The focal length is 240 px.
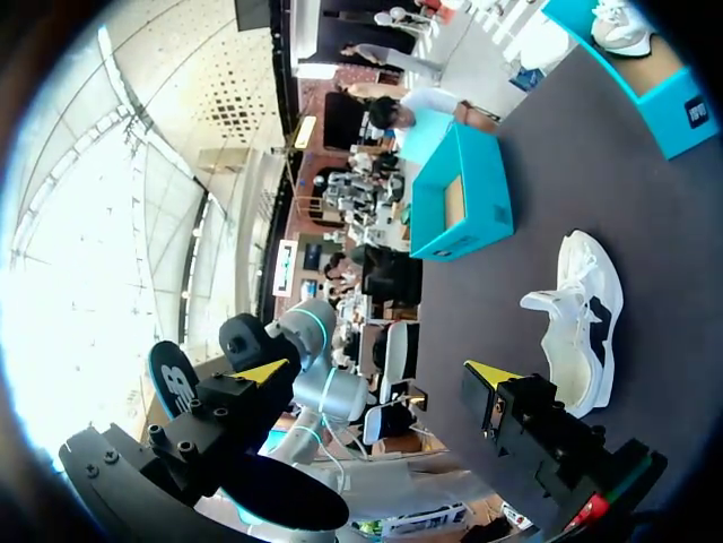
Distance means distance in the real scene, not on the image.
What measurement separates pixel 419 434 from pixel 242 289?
19.348 ft

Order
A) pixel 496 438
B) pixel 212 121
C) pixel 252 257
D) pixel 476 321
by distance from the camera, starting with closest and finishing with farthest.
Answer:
pixel 496 438
pixel 476 321
pixel 212 121
pixel 252 257

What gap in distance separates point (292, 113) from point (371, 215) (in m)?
3.90

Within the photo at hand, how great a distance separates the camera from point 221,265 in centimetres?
552.2

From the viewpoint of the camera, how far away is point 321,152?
6511 mm

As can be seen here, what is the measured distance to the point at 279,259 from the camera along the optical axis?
6.83 metres

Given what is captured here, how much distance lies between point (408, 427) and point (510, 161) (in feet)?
8.01

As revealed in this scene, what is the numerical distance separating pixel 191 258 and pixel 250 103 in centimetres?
423.2

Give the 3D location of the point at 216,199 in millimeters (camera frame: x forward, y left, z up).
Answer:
(5230, 4447, 2172)

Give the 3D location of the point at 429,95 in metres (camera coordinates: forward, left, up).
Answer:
(1.081, -0.312, 1.081)

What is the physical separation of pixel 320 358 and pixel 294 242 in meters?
7.03

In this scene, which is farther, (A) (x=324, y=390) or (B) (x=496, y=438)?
(A) (x=324, y=390)

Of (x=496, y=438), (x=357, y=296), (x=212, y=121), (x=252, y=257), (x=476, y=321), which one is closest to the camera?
(x=496, y=438)

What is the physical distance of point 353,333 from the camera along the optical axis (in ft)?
9.83

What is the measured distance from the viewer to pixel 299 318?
1.253ft

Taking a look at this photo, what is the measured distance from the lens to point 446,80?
2.44 meters

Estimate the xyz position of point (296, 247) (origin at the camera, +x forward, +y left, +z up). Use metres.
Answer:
(6.898, 2.445, 0.943)

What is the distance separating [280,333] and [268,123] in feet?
23.00

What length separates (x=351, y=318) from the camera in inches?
120.30

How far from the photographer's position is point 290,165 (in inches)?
257.78

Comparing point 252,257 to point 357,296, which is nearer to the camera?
point 357,296

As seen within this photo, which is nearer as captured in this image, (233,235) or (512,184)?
(512,184)

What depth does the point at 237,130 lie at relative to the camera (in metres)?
4.75
